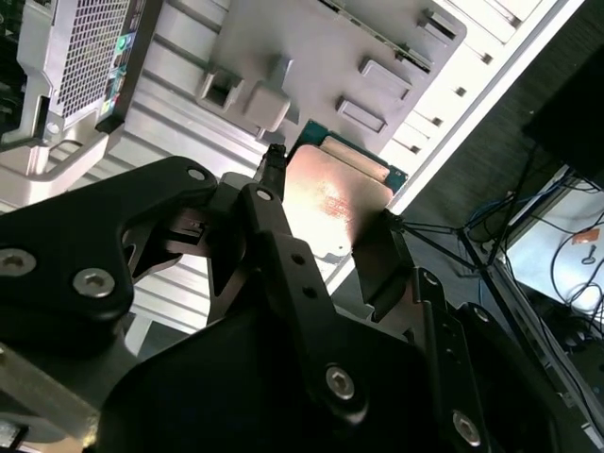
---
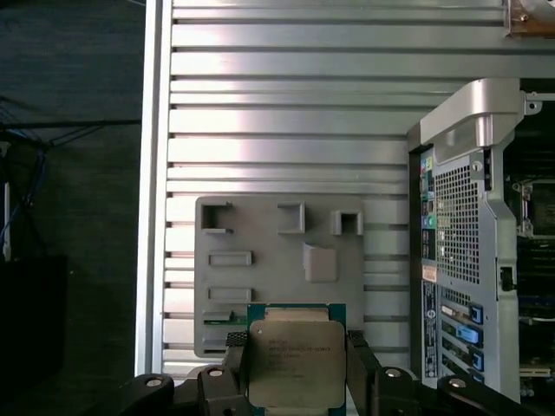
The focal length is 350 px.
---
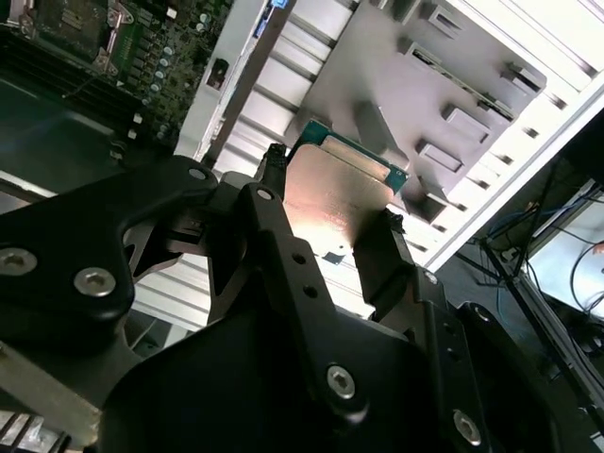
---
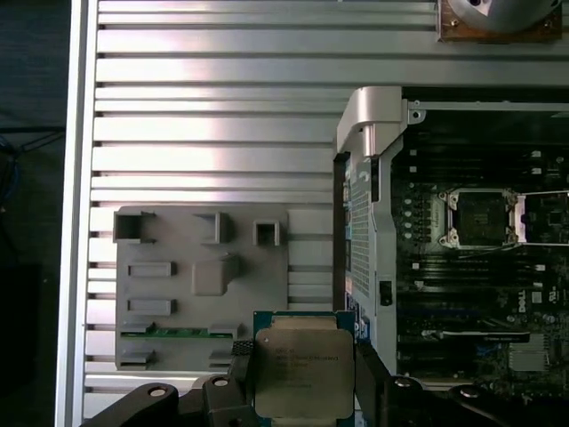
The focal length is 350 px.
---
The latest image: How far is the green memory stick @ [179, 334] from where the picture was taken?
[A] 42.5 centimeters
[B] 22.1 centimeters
A

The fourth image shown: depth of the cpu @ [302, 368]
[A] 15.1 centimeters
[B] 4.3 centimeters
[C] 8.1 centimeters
A

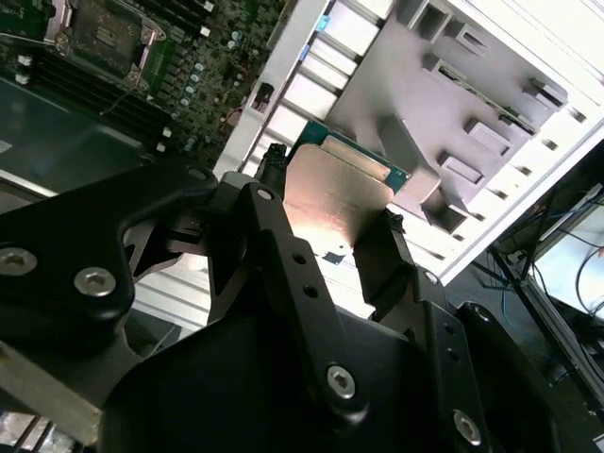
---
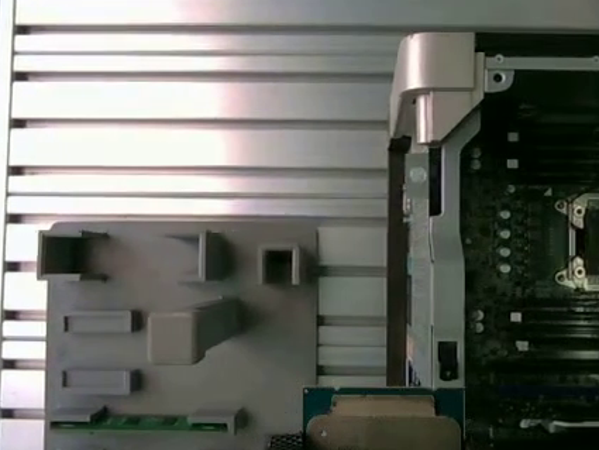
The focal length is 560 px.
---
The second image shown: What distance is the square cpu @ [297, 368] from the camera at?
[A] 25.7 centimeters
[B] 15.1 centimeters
B

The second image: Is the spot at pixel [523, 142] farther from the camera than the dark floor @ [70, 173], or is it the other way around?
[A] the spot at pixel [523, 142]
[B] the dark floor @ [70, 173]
B

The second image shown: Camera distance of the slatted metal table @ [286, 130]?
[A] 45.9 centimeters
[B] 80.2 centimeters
A

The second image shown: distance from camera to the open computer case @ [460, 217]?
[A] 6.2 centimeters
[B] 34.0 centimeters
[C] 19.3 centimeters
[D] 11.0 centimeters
B

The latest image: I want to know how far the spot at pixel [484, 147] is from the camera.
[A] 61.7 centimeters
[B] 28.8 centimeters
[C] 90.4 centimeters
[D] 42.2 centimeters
D

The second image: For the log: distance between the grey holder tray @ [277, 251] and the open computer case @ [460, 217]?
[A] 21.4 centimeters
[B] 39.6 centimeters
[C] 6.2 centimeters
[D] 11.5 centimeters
A

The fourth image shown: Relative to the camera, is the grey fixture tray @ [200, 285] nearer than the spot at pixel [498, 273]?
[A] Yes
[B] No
A

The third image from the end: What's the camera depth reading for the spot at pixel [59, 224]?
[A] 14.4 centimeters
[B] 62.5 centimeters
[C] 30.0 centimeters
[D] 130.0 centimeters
D

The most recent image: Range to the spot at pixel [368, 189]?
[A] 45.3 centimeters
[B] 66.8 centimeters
A

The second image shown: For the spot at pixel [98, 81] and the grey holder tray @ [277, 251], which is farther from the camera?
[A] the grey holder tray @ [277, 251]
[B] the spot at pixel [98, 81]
B

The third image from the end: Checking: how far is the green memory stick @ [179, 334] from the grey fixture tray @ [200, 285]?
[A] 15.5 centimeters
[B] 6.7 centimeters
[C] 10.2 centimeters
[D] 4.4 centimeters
A

